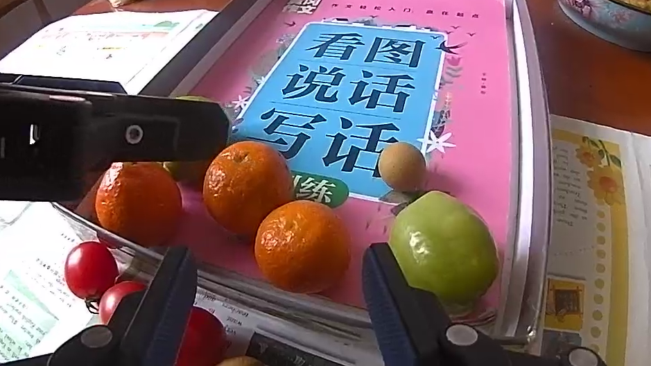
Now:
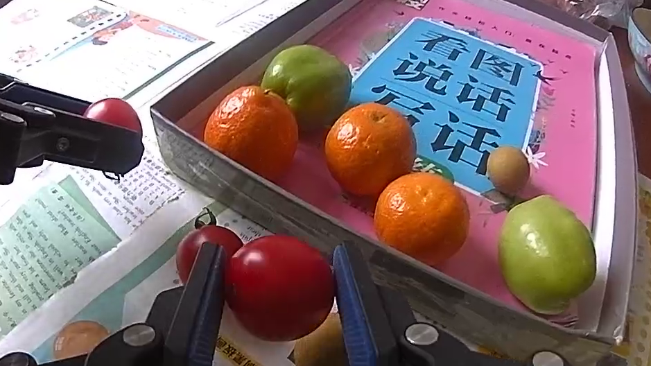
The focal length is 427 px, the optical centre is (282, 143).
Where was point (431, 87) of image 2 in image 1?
[321, 97]
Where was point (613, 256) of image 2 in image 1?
[533, 231]
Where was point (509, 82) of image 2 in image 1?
[408, 66]
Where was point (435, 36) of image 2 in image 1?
[328, 38]
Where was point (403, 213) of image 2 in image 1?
[271, 251]
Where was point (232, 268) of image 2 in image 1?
hidden
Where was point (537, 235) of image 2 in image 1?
[420, 240]
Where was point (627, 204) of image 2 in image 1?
[542, 169]
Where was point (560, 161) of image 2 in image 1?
[469, 137]
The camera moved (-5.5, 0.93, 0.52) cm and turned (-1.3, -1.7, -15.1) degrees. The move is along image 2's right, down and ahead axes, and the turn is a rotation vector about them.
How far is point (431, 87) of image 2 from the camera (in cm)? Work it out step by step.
Match in image 1: (321, 97)
Lens distortion: too large to triangulate
Depth by eye ≈ 25.9 cm
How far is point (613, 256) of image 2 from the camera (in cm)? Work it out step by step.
Match in image 1: (533, 231)
Lens distortion: too large to triangulate
Depth by eye ≈ 14.5 cm
